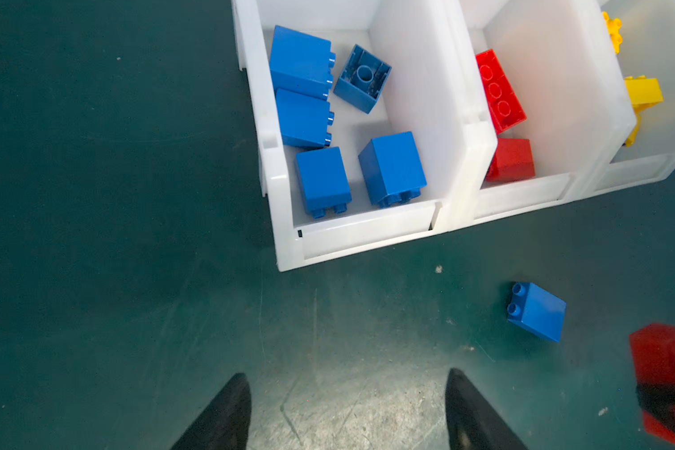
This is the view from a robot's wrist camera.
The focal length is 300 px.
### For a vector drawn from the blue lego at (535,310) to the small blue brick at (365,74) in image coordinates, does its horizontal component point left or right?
left

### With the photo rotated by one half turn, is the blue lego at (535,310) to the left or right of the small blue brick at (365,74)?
left

